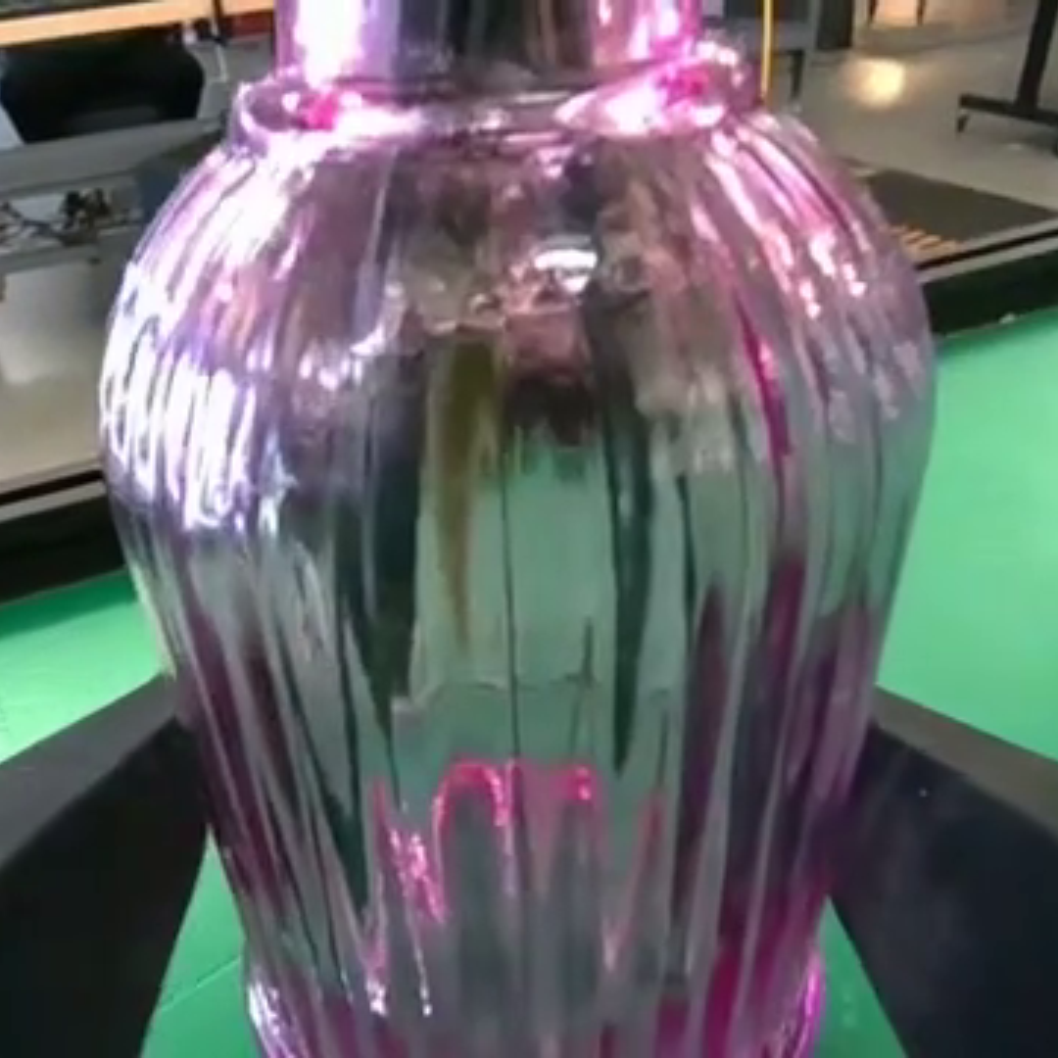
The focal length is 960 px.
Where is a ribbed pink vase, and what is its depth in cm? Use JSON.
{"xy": [515, 371], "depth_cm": 5.8}
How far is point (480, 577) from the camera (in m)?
0.062
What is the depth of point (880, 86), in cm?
445.6
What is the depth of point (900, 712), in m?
0.090
